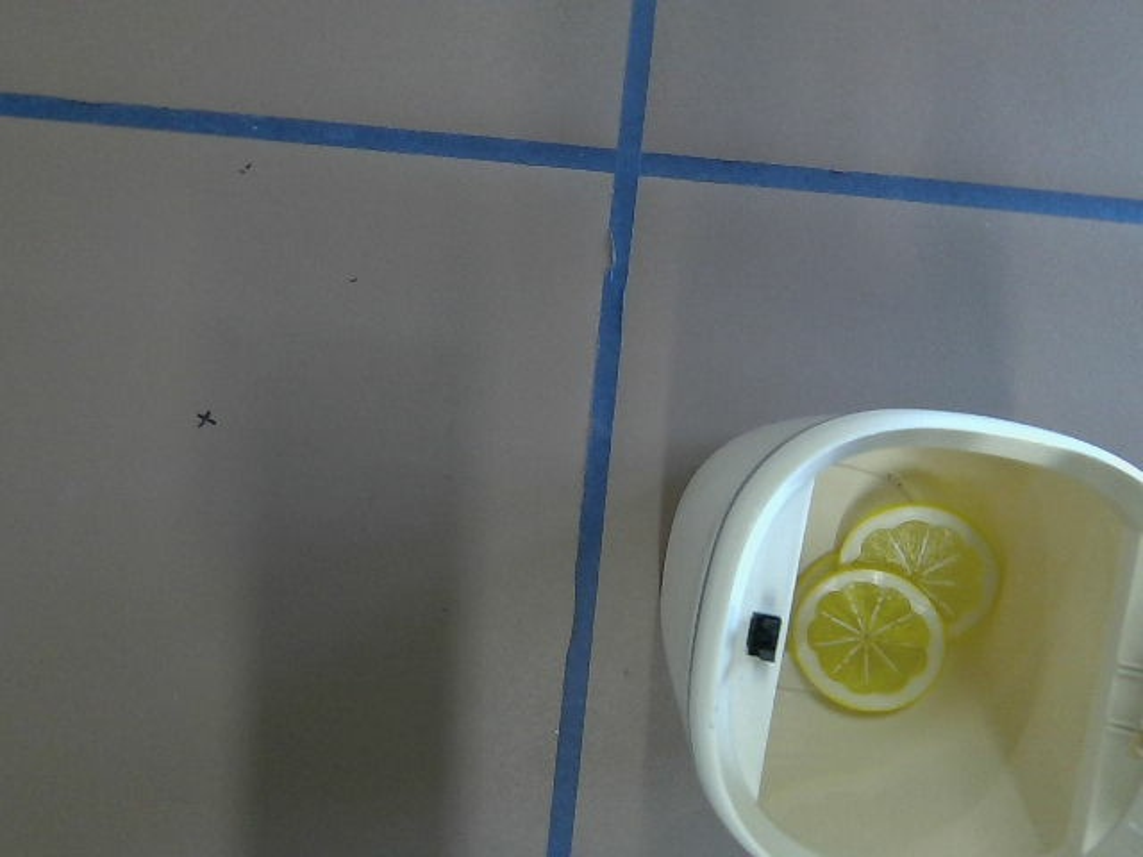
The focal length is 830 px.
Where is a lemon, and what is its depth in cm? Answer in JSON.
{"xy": [867, 629], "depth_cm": 33.6}
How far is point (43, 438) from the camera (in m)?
0.350
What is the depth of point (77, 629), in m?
0.351
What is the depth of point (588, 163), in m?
0.349
